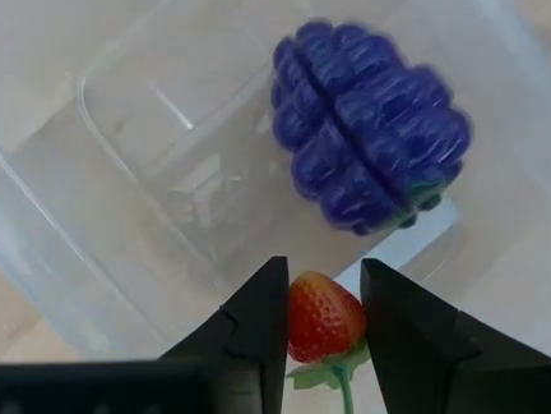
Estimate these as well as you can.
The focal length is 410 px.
- pixel <54, 18> observed depth: 13.6cm
- small red toy strawberry position in the image: <324, 320>
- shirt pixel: shirt not visible
- camera proximity the bumpy blue-purple toy berry seen at <369, 128> vs pixel <168, 189>: the bumpy blue-purple toy berry seen at <369, 128>
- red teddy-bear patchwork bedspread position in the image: can't see any red teddy-bear patchwork bedspread
